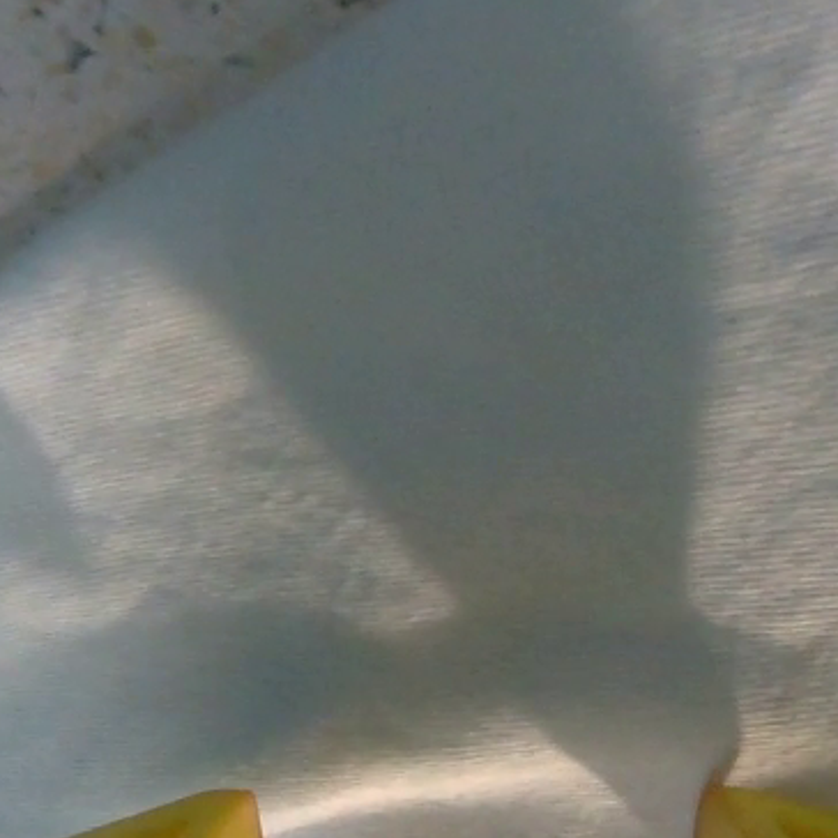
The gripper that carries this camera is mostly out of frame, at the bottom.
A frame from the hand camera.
(1) How far ahead of the fingertips is the cloth at column 668, row 332, measured along the gripper's pointing direction? Measure in metres. Return JSON.
Solution: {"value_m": 0.015}
(2) Right or left: which way to slide the gripper toward the cloth at column 668, row 332? Return JSON.
Solution: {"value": "right"}
(3) Quick one: in the hand's frame, is the cloth at column 668, row 332 up or down from the tool line, and how far? Measure in metres. Return JSON. Use signs: + is down.
Solution: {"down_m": -0.049}
